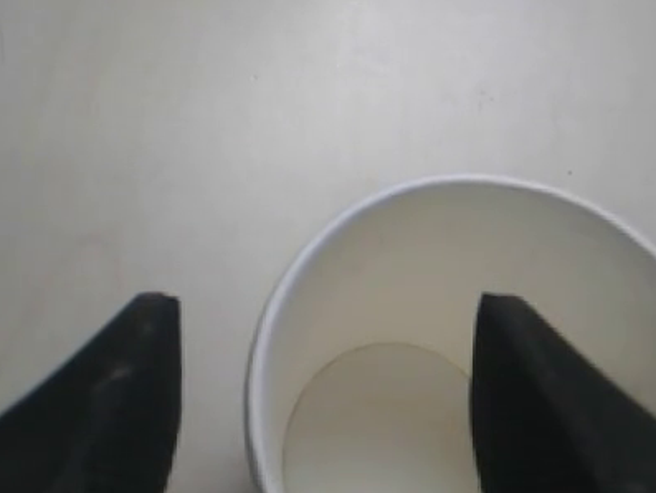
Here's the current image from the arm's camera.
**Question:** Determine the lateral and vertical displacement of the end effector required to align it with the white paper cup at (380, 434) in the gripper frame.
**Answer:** right: 0.012 meters, down: 0.061 meters

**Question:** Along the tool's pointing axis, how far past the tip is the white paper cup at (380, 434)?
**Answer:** 0.053 meters

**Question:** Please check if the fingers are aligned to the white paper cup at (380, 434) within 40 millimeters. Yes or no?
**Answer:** no

